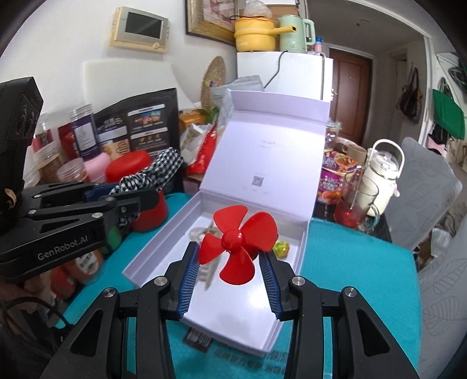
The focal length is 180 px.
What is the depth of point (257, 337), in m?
0.188
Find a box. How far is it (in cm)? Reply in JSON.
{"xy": [265, 165], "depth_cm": 33.6}
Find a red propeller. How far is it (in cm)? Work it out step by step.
Location: (256, 236)
Endpoints: (222, 279), (249, 218)
Span in the image = √((249 − 222)² + (279 − 218)²) = 67 px
True span ≈ 4.0 cm
Distance from the camera = focal length × true span / span in the image = 180 × 4.0 / 67 = 10.7 cm
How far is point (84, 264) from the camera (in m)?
0.221
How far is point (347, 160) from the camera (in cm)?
38.7
